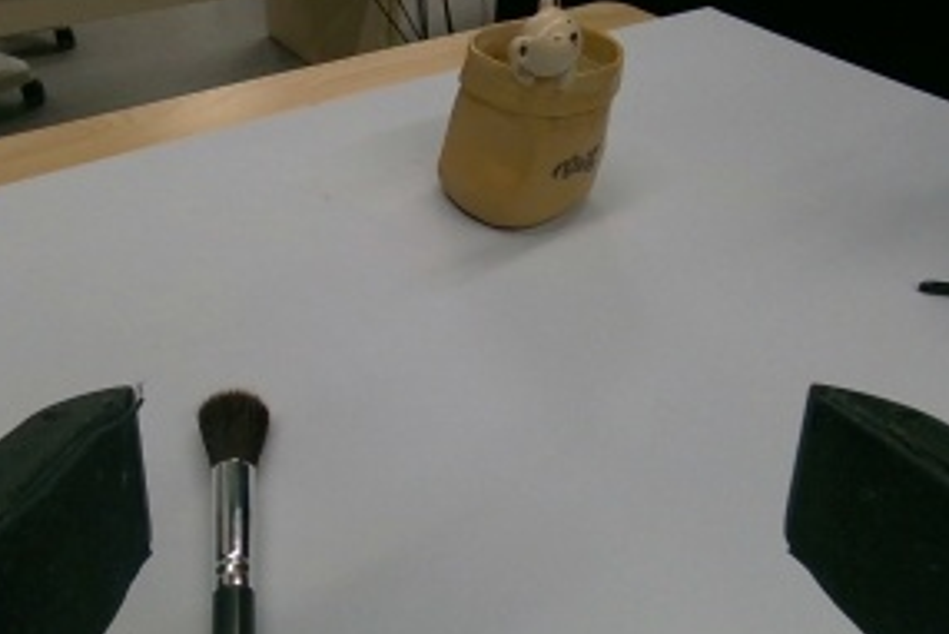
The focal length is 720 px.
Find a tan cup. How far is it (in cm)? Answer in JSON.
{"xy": [529, 131], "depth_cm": 32.8}
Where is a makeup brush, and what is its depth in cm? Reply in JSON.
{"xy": [230, 539], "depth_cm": 22.1}
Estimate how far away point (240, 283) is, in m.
0.324
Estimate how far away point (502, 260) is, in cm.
34.7
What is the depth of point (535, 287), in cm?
33.3
